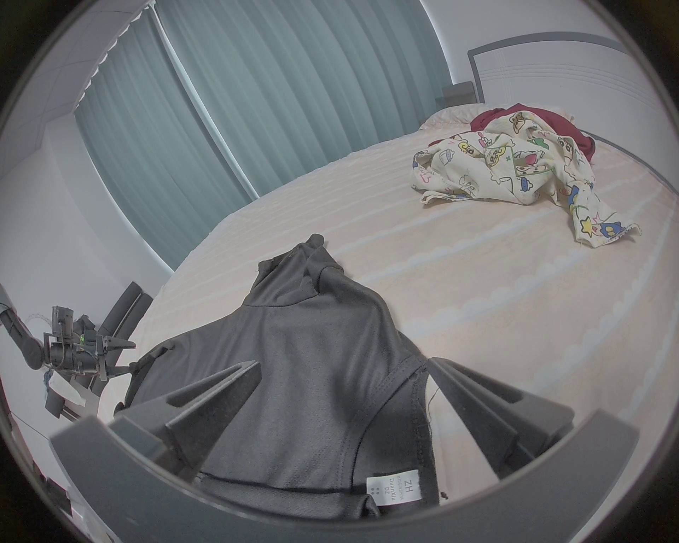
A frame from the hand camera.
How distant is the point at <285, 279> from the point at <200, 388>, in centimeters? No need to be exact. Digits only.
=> 21
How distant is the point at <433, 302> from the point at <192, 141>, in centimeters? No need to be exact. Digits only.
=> 185
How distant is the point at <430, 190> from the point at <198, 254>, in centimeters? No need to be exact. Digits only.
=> 98
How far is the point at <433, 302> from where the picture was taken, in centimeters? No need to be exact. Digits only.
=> 16
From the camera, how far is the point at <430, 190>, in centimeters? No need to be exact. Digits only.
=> 27
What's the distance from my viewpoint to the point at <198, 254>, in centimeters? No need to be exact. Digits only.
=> 76
